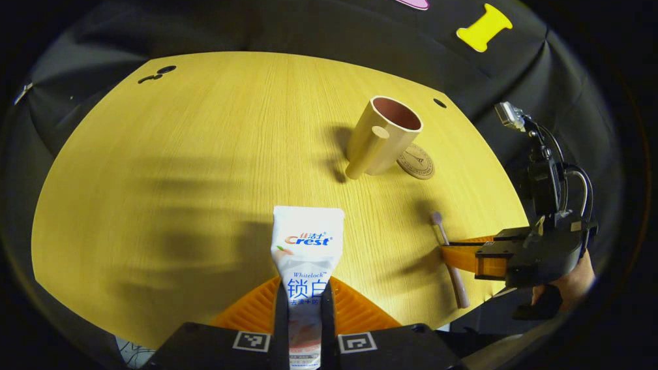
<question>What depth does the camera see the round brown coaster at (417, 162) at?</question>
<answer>14in</answer>
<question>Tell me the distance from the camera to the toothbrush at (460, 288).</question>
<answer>9in</answer>
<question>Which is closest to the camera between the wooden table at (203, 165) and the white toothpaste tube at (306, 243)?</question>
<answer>the white toothpaste tube</answer>
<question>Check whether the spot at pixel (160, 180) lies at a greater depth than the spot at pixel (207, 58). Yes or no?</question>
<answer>no</answer>
